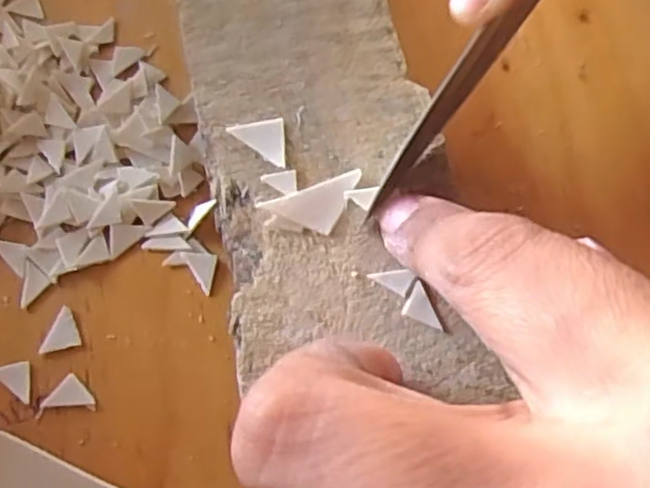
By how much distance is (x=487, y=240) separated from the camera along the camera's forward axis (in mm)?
106

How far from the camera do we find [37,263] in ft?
0.53

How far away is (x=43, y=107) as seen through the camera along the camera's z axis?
175 millimetres

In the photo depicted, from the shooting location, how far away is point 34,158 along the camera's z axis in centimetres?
17.1

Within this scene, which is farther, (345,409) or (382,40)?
(382,40)

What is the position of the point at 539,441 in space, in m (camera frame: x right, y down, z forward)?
(0.026, 0.024, 0.083)

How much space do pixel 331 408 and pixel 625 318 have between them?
39mm

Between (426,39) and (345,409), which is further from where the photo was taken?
(426,39)

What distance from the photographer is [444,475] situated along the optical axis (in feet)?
0.26

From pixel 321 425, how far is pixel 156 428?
0.08 m

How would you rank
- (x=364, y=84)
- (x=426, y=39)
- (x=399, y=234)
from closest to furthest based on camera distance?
(x=399, y=234)
(x=364, y=84)
(x=426, y=39)

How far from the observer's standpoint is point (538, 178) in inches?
6.57

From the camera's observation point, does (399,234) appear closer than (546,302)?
No

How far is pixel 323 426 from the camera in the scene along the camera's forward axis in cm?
8.4

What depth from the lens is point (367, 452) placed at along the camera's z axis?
8.2 centimetres

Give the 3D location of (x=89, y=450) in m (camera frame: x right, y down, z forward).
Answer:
(-0.050, 0.044, 0.147)

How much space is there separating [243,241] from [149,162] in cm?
3.6

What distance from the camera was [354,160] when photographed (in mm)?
156

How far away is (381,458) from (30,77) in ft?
0.47

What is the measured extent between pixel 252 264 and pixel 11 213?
0.207 ft

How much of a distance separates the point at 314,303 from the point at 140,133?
63 millimetres

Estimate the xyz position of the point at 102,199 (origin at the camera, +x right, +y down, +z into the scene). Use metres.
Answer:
(-0.053, -0.011, 0.165)

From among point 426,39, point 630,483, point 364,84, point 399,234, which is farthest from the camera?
point 426,39
